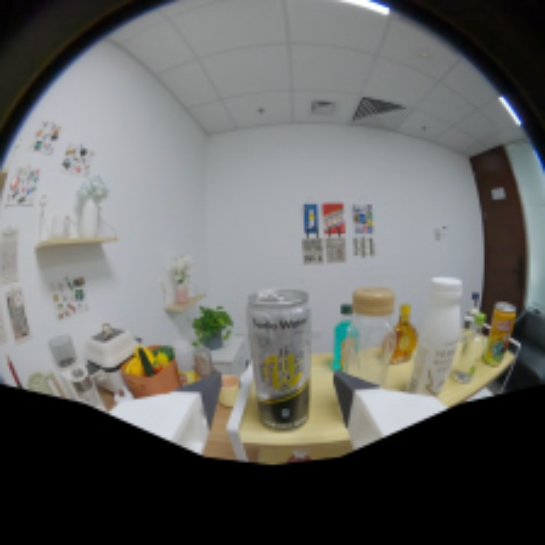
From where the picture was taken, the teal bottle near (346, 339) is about 7.1 in away.
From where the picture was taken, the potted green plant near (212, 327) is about 52.3 in away.
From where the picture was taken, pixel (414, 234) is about 72.0 in away.
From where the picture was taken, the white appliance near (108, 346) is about 21.0 in away.
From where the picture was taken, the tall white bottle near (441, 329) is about 6.1 in away.
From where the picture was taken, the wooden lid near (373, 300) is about 6.2 in away.
